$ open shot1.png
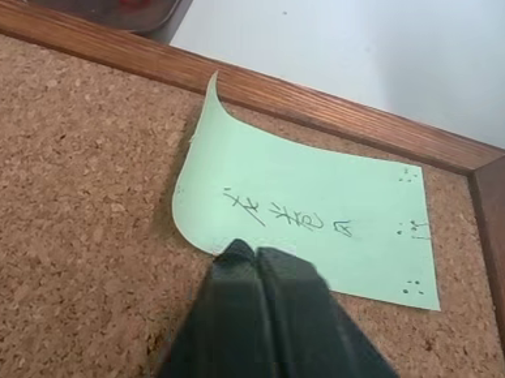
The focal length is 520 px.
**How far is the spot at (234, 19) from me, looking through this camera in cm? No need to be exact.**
23

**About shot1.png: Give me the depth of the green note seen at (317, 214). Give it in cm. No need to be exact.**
14

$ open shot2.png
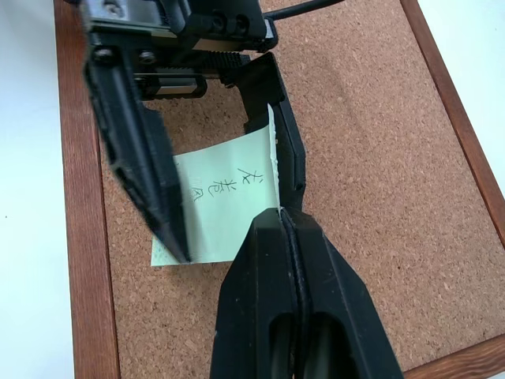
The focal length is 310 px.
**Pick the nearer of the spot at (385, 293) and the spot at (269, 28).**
spot at (269, 28)

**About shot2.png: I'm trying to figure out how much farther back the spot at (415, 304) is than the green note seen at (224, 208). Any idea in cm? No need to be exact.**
7

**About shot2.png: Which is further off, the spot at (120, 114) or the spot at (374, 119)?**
spot at (374, 119)

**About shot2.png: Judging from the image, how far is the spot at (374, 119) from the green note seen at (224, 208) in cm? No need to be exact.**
16

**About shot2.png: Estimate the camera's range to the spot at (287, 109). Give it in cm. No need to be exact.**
15

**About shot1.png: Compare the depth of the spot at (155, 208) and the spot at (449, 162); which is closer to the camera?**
spot at (155, 208)

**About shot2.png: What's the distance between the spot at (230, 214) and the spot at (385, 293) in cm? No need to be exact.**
12

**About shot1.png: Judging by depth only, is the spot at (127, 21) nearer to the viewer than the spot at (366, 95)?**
yep

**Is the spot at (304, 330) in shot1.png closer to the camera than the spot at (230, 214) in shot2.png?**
yep

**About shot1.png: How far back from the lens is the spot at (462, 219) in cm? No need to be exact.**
15

